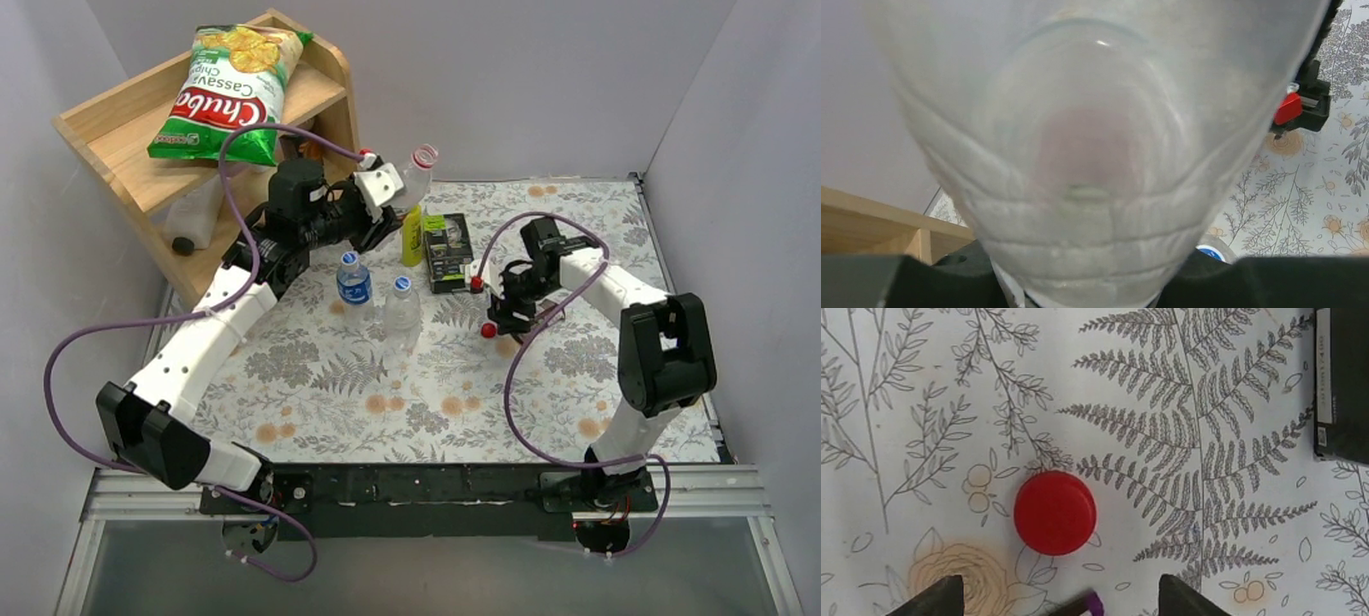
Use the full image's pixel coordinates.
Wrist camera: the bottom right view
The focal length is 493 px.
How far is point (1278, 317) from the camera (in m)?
0.183
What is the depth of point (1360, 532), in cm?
20.6
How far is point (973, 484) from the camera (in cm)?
19.2
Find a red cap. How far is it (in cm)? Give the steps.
Pixel: (1054, 513)
Edge pixels: (1054, 471), (1054, 556)
Apparent span = 556 - 471 = 85 px
Physical span ≈ 3.3 cm
Distance = focal length * physical span / apparent span = 493 * 3.3 / 85 = 19.1 cm
